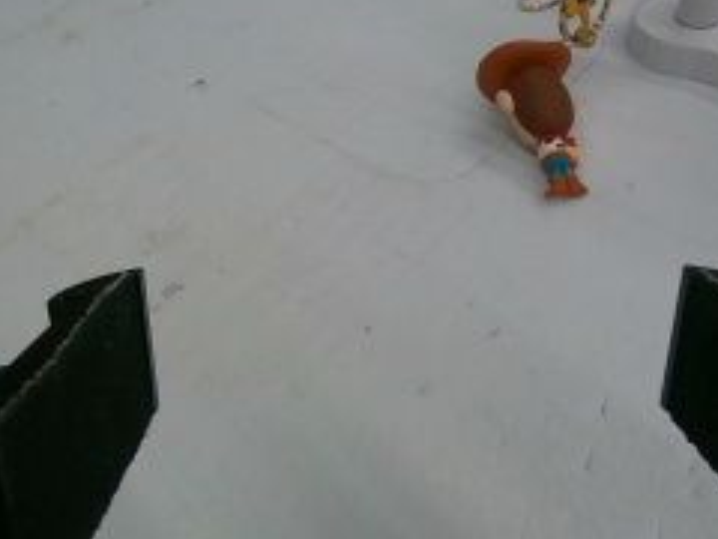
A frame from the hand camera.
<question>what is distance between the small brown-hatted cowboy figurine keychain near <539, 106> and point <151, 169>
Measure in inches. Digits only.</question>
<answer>7.1</answer>
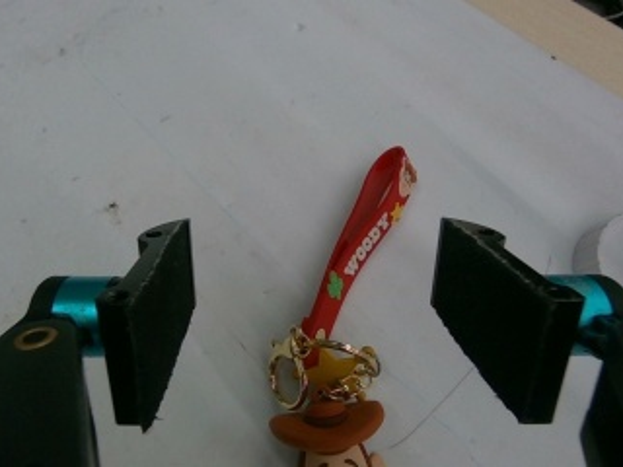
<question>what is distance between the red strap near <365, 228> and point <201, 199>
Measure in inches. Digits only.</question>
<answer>3.2</answer>
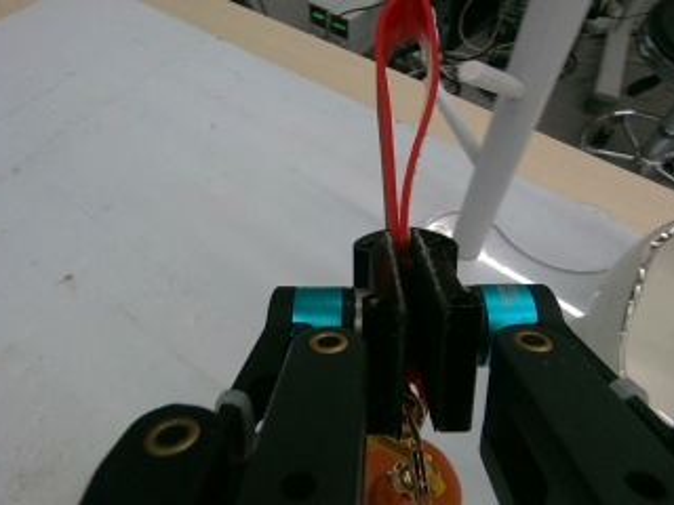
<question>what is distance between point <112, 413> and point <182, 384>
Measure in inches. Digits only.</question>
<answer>1.5</answer>
